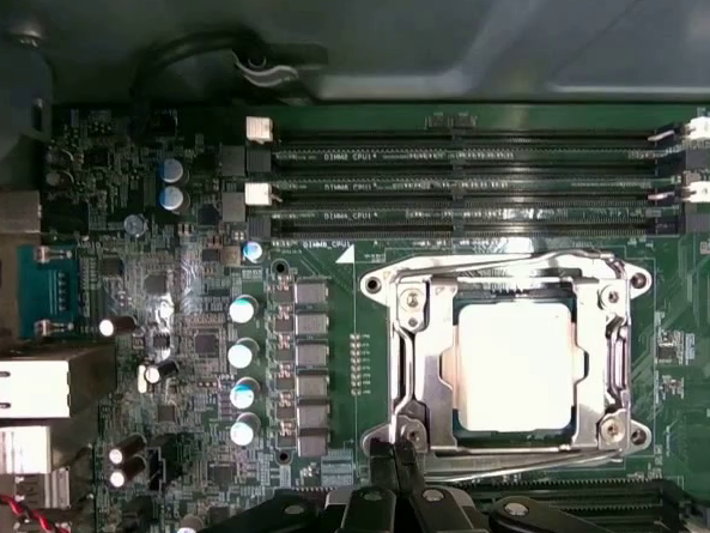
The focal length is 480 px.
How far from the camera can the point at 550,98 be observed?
16.5 centimetres

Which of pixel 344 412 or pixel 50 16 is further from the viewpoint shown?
pixel 344 412

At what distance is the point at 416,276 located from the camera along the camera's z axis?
16.3cm

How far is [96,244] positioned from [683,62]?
19.5 centimetres

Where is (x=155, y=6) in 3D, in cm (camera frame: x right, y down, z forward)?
(-4.6, -6.0, 10.8)

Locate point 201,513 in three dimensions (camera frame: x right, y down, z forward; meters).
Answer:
(-0.054, 0.087, 0.165)

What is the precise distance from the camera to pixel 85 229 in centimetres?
16.3

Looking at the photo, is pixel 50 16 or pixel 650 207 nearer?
pixel 50 16

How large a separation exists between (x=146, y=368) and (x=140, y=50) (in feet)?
0.317

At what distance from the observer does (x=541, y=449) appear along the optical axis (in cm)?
16.4

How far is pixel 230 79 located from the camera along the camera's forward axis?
14.8 cm

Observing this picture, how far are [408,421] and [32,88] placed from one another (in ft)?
0.481

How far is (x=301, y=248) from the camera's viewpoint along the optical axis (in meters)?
0.164

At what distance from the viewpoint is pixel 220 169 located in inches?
6.32

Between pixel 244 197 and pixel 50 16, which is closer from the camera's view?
pixel 50 16

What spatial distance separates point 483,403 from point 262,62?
12.9 cm

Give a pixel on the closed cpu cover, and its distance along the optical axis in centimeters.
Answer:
(419, 332), 16.0 centimeters

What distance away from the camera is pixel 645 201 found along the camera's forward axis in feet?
0.537
